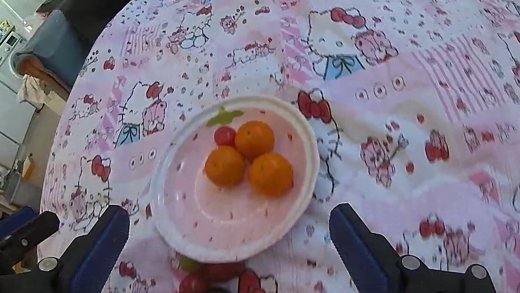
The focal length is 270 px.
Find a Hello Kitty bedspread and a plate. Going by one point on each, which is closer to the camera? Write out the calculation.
Hello Kitty bedspread: at (431, 51), depth ≈ 23.4 cm
Plate: at (209, 222), depth ≈ 28.7 cm
Comparison: 23.4 < 28.7
Closer: Hello Kitty bedspread
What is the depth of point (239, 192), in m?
0.292
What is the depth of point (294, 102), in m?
0.305
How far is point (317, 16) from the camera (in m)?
0.357
